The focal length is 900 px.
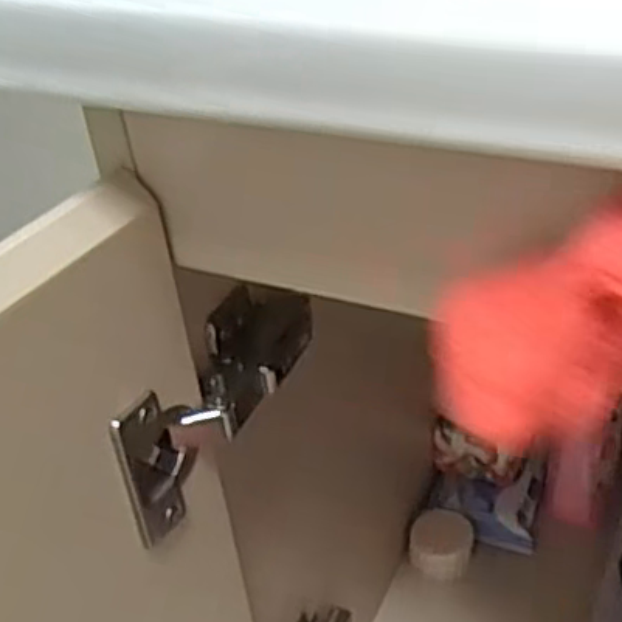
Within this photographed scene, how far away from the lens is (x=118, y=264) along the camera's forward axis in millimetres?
279

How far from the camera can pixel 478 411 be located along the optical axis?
22.1 cm

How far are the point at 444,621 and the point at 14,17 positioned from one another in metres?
0.49

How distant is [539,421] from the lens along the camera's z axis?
0.20m

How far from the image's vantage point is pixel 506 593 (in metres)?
0.61

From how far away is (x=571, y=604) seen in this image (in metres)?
0.61

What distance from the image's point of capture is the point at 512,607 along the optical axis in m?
0.61

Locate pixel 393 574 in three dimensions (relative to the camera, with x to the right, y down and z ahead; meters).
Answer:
(0.056, 0.179, 0.633)

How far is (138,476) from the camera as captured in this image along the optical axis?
1.084 ft

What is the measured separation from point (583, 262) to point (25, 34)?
16.0 centimetres

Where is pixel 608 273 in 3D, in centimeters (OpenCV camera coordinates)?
(6.2, -0.8, 18.7)

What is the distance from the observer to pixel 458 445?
2.132ft

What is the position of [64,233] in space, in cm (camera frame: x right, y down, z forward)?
(-7.2, -2.3, 26.2)

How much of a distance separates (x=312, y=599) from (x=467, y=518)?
0.17 metres

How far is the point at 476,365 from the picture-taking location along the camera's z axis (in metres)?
0.22
